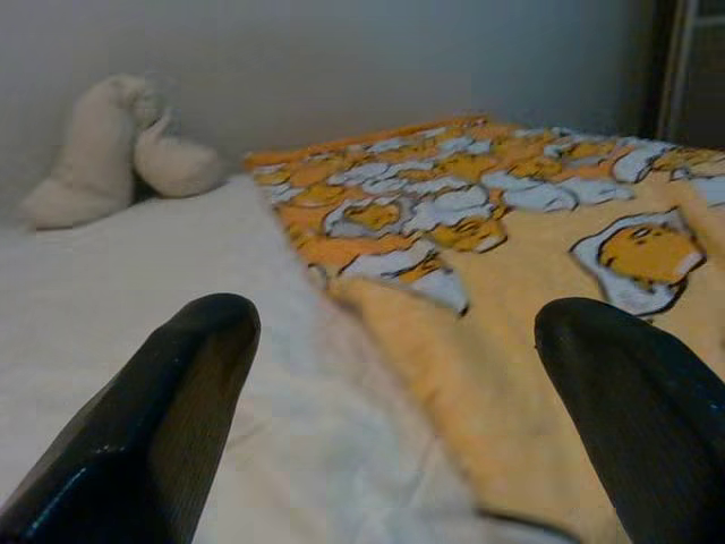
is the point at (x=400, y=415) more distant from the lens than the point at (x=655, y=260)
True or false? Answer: false
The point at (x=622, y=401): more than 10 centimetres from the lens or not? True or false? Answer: false
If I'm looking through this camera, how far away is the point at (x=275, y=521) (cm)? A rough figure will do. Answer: 32 centimetres
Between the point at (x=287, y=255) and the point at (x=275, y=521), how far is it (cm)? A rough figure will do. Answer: 46 centimetres
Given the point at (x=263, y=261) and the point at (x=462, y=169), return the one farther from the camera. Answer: the point at (x=462, y=169)
